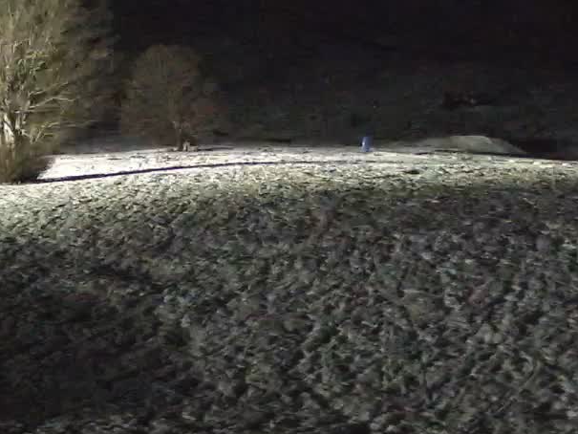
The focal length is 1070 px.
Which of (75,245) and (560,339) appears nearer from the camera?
(560,339)

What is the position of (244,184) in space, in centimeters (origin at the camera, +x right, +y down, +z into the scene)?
(-119, -86, 2836)

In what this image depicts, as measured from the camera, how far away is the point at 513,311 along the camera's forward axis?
15.5 metres

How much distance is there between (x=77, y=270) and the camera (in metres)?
19.0

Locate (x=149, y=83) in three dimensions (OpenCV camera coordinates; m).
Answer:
(-8.00, -7.66, 61.35)

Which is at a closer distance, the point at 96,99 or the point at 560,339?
the point at 560,339

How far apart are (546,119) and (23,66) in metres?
44.1

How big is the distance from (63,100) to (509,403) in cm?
3375

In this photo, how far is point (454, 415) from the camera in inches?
474

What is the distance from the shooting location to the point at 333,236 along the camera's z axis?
20262 mm

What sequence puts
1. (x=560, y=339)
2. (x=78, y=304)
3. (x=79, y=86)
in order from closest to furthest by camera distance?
(x=560, y=339) → (x=78, y=304) → (x=79, y=86)

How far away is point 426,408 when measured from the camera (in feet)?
40.5

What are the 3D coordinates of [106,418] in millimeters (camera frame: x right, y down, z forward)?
(-2035, 2238, 12005)

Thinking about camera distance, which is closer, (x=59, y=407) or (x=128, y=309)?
(x=59, y=407)

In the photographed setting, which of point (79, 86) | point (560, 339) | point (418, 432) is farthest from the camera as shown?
point (79, 86)

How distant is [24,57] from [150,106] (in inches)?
744

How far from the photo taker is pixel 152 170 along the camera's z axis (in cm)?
3623

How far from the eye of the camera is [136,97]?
61775 mm

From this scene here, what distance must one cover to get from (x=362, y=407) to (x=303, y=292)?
15.8ft

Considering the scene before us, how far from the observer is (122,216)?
2360 cm

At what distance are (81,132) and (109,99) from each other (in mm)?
26667

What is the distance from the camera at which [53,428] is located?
37.7 feet

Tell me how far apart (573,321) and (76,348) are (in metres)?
6.90
